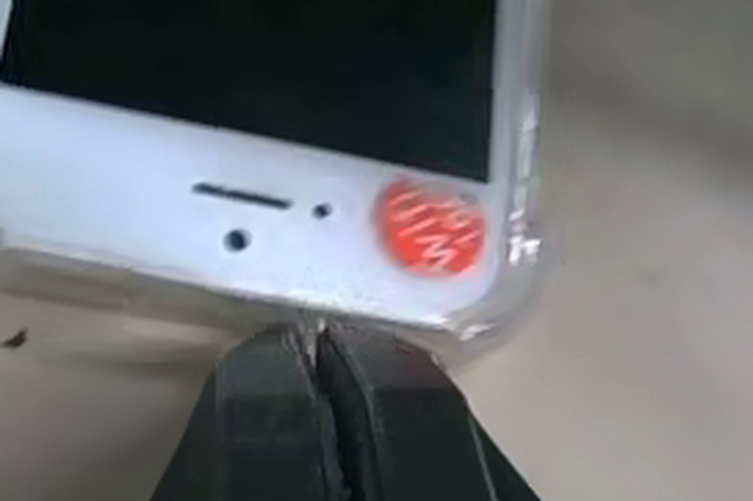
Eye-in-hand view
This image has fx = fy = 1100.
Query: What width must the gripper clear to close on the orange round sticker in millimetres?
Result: 11 millimeters
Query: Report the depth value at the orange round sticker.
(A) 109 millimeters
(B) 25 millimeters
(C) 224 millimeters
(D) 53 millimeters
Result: A
